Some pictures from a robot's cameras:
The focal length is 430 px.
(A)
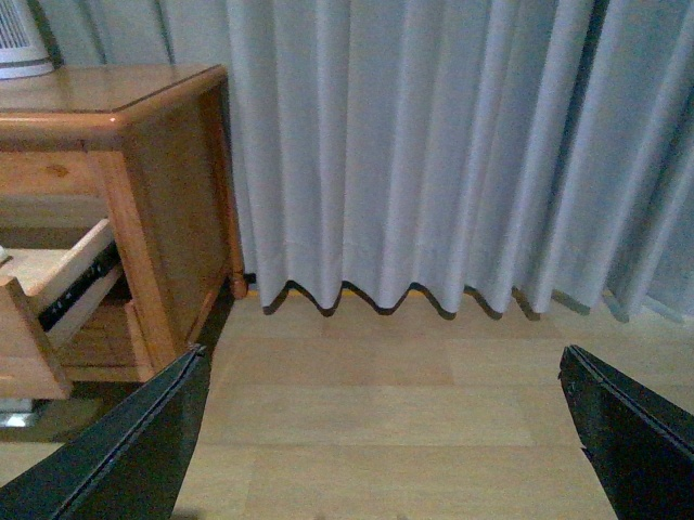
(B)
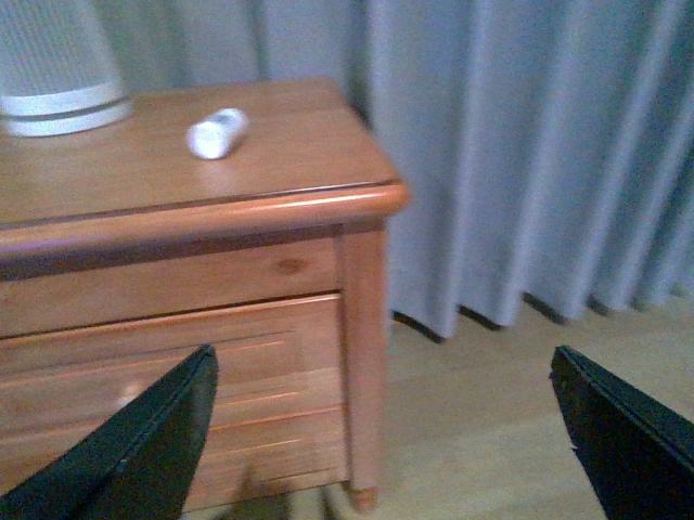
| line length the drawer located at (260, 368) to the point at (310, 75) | 446 millimetres. |
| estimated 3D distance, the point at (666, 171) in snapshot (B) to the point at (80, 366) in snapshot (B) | 875 millimetres. |
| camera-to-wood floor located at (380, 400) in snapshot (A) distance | 765 millimetres. |
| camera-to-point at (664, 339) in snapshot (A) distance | 921 millimetres. |
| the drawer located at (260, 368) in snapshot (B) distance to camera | 397 millimetres. |
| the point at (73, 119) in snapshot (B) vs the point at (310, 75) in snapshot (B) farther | The point at (310, 75) in snapshot (B). |
